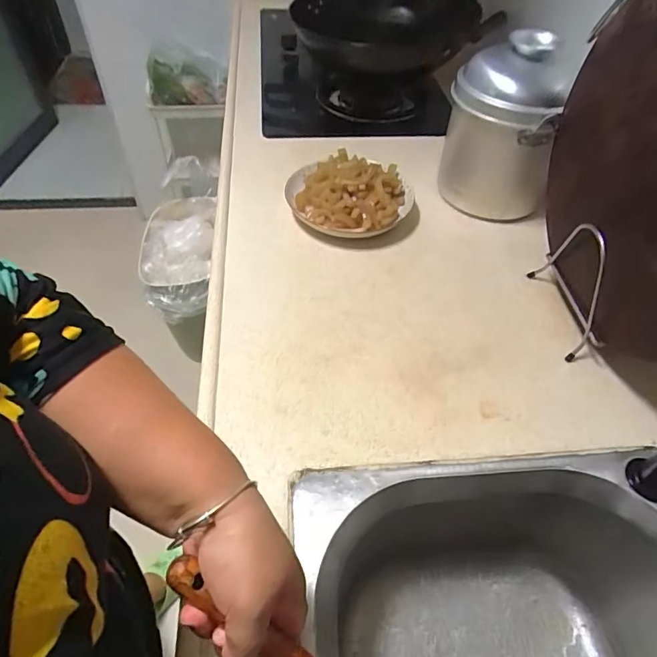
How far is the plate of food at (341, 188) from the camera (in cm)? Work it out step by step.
Edges: (284, 193), (413, 193)
Real span ≈ 21.0 cm
Span in pixels = 413 − 284 = 129 px
Focal length ≈ 480 px
Distance from the camera = focal length × real span ÷ span in pixels = 480 × 21.0 ÷ 129 = 78.1 cm
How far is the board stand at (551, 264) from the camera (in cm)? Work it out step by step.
Edges: (571, 232), (571, 362)
Real span ≈ 16.6 cm
Span in pixels = 362 − 232 = 130 px
Distance from the camera = focal length × real span ÷ span in pixels = 480 × 16.6 ÷ 130 = 61.3 cm
